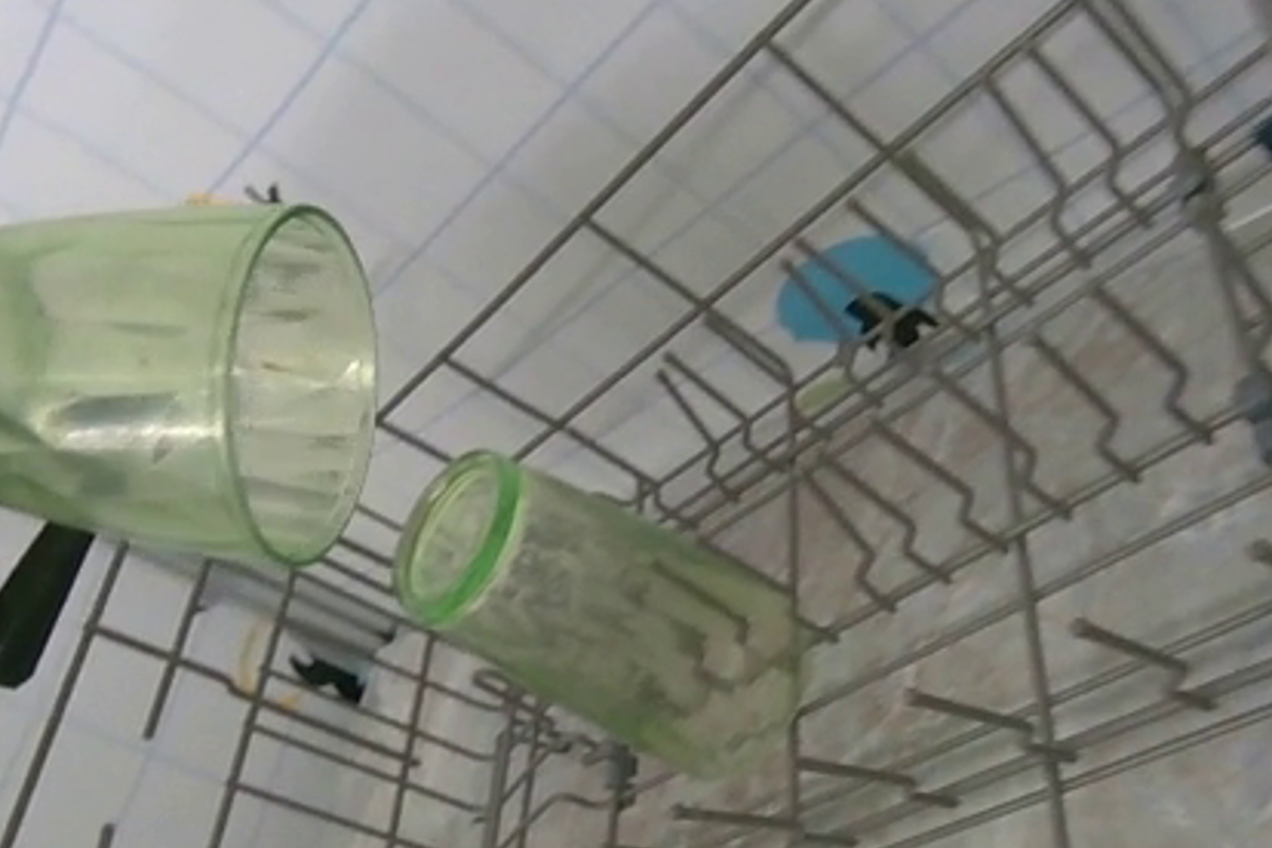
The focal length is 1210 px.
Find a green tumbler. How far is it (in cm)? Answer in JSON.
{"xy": [158, 385], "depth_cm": 24.3}
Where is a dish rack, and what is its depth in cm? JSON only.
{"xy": [1196, 566], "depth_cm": 38.6}
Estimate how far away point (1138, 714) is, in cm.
37.6
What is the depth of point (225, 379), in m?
0.24
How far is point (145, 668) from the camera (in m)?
0.88
